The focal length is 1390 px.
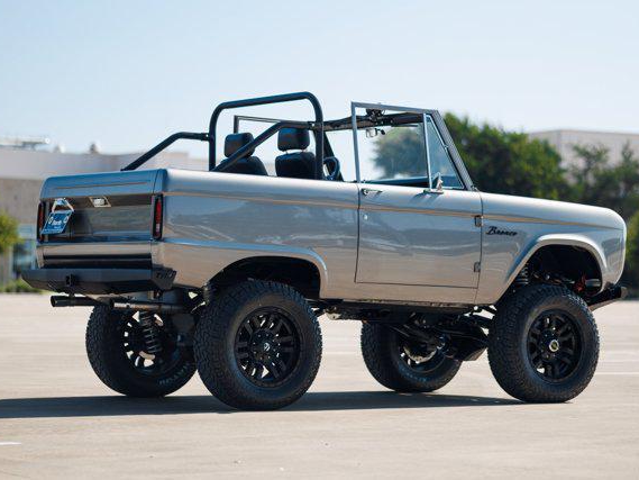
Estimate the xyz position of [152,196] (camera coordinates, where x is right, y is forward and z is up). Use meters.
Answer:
(-1.14, 9.50, 0.30)

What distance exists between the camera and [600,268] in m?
11.8

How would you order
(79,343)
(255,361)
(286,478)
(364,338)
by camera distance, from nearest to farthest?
(286,478), (255,361), (364,338), (79,343)

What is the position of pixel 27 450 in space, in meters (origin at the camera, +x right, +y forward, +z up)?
(-1.55, 7.39, -1.11)

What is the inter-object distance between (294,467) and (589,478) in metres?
1.44

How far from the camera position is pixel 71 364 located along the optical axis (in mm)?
15210

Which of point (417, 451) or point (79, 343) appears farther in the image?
point (79, 343)

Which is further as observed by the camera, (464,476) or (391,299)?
(391,299)

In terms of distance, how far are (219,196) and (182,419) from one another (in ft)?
5.15

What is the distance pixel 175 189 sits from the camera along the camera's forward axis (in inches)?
372

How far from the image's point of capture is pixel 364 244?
10366 millimetres

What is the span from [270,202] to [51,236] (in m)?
1.72

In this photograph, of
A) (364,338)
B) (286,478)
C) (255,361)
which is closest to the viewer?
(286,478)

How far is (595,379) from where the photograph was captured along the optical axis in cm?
1379

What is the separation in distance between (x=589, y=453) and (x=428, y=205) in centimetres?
348

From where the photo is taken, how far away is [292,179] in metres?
10.1

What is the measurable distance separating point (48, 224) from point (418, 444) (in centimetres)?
371

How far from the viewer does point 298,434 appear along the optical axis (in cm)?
839

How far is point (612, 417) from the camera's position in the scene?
974 cm

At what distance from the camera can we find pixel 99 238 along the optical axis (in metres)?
9.98

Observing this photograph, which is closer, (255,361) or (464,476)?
(464,476)

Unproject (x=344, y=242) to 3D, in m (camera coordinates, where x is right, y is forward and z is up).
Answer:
(0.18, 10.24, -0.02)

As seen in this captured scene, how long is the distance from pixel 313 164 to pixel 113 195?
1825 mm
